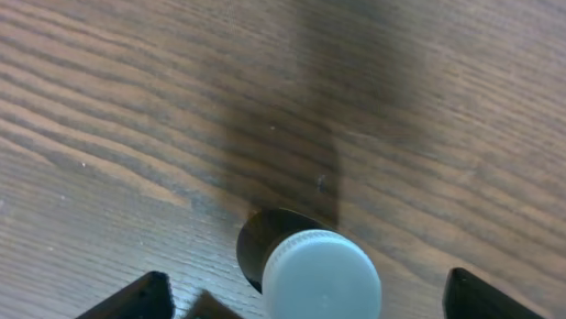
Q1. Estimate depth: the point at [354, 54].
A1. roughly 213 mm

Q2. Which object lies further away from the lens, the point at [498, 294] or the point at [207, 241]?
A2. the point at [207, 241]

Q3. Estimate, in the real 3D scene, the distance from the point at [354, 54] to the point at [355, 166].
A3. roughly 68 mm

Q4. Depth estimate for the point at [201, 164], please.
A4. roughly 200 mm

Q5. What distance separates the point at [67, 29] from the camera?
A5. roughly 205 mm

